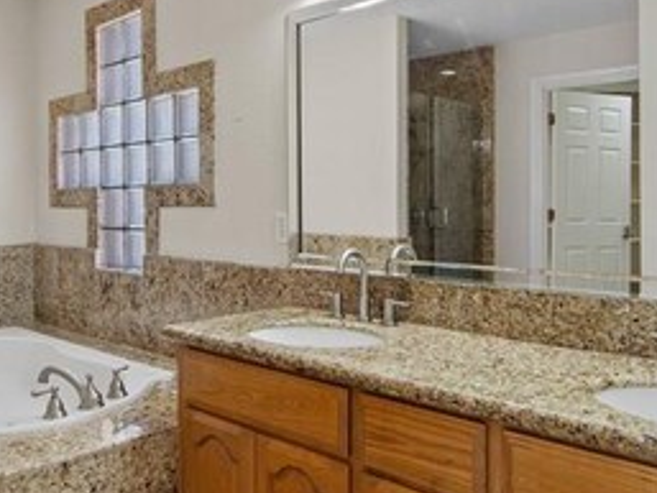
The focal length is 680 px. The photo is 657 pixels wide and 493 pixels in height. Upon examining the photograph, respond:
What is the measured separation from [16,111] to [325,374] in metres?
2.95

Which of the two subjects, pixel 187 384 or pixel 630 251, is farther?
pixel 187 384

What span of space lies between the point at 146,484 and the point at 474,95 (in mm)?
1556

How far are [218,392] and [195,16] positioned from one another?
5.44 ft

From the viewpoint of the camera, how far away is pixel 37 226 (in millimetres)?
3894

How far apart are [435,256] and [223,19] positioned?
1.35 meters

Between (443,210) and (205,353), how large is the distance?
851 millimetres

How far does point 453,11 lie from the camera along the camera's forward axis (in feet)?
6.82

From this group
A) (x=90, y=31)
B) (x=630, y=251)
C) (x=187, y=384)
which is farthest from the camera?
(x=90, y=31)

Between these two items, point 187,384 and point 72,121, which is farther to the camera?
point 72,121

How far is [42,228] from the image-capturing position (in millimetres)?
3866

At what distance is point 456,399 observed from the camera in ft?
4.83

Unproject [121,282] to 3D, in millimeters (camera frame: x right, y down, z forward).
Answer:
(-1028, 164, 3310)

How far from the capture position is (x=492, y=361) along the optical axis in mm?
1733

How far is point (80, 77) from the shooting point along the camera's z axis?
3529mm

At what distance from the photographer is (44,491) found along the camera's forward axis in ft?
6.23

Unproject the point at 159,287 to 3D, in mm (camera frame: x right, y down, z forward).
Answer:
(-780, 174, 3088)

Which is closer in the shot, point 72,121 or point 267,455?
point 267,455

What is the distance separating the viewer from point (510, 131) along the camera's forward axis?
2002 millimetres

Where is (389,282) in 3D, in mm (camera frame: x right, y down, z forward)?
(185, 104, 2257)

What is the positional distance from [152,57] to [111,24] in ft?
1.42

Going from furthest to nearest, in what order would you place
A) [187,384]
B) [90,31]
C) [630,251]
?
[90,31] > [187,384] > [630,251]

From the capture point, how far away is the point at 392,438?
162cm
